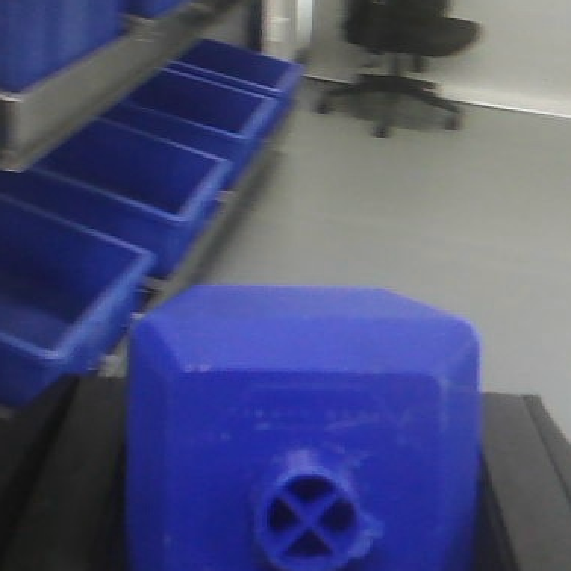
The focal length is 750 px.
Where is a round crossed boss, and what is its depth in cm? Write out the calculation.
Pixel: (314, 524)
Endpoints: (283, 477), (335, 570)
Apparent size = sqrt((335 - 283)^2 + (570 - 477)^2) = 107 px
True size: about 1.3 cm
Depth = focal length * true size / apparent size = 750 * 1.3 / 107 = 9.1 cm
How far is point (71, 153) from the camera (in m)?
1.799
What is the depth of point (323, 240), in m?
2.221
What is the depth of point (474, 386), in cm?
9.2
